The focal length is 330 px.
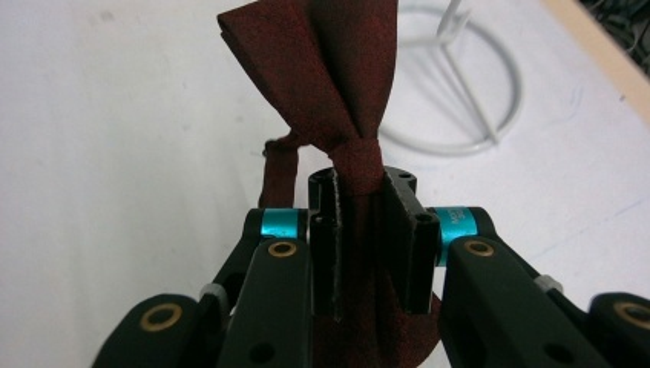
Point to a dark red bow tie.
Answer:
[322,85]

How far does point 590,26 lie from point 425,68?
19.0 cm

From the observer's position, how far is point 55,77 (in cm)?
21.0

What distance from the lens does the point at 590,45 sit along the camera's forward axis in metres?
0.285

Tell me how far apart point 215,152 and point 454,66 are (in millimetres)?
183

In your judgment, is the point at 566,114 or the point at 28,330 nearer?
the point at 28,330

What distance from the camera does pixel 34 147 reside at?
0.190 m

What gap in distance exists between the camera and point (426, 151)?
0.708ft

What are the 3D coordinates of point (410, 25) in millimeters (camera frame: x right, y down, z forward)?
(68, -126, 261)

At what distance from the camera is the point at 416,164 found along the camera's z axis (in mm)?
213

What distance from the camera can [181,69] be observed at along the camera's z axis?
22.3 cm

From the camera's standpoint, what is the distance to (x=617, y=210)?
0.703 ft

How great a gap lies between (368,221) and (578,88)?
25.6 cm

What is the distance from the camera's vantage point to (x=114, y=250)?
17.3cm

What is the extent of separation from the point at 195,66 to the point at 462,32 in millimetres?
205

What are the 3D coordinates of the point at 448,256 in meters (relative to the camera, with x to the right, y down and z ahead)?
(0.026, 0.015, 0.070)

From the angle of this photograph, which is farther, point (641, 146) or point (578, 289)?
point (641, 146)

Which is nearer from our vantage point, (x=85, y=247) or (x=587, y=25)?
(x=85, y=247)
